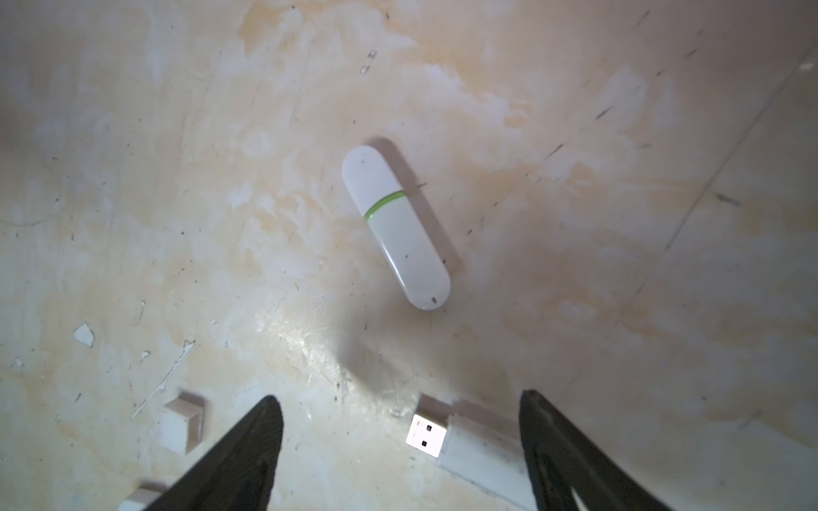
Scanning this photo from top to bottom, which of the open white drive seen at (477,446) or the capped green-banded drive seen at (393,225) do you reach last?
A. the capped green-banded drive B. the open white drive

B. the open white drive

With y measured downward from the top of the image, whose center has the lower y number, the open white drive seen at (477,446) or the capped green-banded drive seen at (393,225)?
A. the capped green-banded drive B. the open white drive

A. the capped green-banded drive

